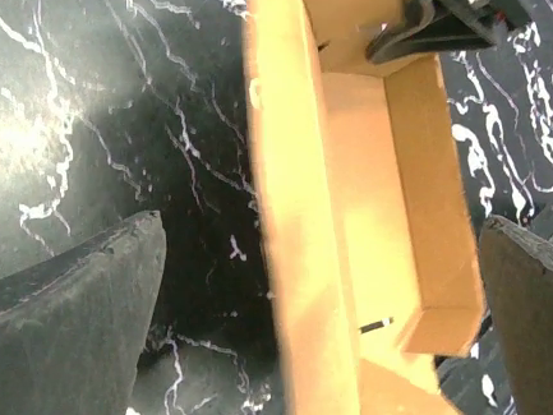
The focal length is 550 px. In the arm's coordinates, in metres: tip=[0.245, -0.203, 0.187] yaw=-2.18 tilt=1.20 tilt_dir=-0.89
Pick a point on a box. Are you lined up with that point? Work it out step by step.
Box: at (371, 249)
Spot straight below the gripper: (130, 256)
Gap right in the image ≈ 0.156 m
Gap up in the image ≈ 0.010 m
Image right, in the arm's axes = (cos(yaw), sin(yaw)) = (cos(-2.18), sin(-2.18)) = (-0.572, -0.820)
Image up, in the arm's axes = (-sin(yaw), cos(yaw)) = (0.820, -0.572)
Move = gap right × image right + gap up × image up = 0.156 × (-0.572, -0.820) + 0.010 × (0.820, -0.572) = (-0.081, -0.134) m
Goal = tip + move = (0.245, -0.203) + (-0.081, -0.134) = (0.164, -0.337) m
Length of the move = √((-0.081)² + (-0.134)²) = 0.157 m
Lined up (within 0.02 m)? 0.157 ≥ 0.02, so no
